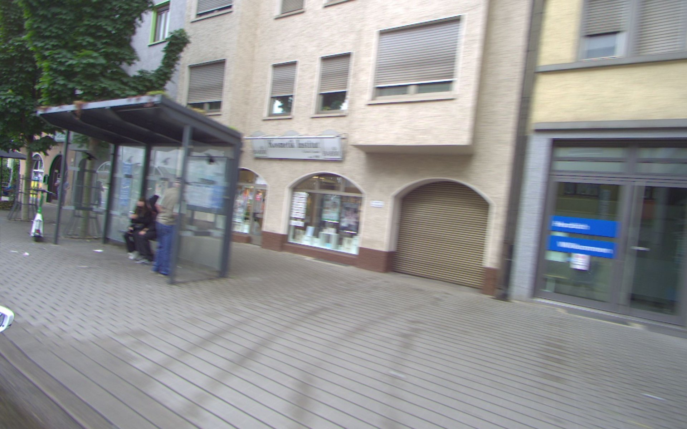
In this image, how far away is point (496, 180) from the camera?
26.2ft

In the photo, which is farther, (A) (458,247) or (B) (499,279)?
(A) (458,247)

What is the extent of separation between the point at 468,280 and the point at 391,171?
3286 mm

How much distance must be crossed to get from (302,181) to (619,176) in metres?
7.86

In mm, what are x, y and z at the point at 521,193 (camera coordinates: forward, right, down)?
(7725, 3855, -640)

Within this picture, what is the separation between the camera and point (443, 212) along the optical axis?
911 centimetres

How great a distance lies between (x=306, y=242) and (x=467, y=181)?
5.24 metres

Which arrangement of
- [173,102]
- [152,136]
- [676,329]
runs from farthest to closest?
[152,136] → [676,329] → [173,102]

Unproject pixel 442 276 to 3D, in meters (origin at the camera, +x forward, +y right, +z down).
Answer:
(9.06, 2.51, 1.28)

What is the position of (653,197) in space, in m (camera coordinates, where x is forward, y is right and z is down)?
(12.65, 11.05, -0.93)

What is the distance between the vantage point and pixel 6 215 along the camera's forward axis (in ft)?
42.7

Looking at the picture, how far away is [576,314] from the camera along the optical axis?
6945 millimetres

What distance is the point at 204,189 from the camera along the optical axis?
6.90 m

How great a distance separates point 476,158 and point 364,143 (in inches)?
106

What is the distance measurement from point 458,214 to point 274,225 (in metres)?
5.64

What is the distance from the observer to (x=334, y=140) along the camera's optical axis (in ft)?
32.7

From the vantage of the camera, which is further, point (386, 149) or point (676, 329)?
point (386, 149)

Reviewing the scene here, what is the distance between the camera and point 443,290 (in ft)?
26.0

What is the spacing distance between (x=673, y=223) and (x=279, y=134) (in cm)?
1130

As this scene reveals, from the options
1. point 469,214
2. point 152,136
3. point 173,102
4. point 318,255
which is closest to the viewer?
point 173,102

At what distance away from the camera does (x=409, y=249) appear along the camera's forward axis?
9.56m

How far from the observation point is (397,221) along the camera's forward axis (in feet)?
31.5

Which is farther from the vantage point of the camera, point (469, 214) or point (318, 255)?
point (318, 255)
